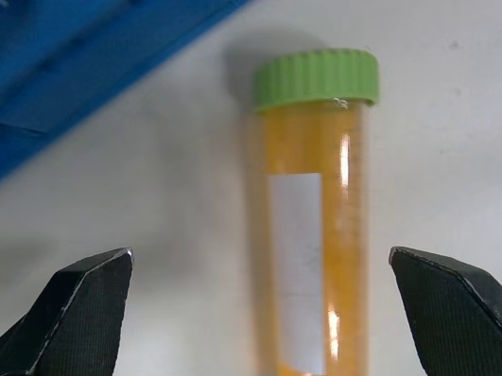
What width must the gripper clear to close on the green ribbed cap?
0.013 metres.
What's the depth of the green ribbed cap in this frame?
0.103 metres.
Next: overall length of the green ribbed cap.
0.037 metres.
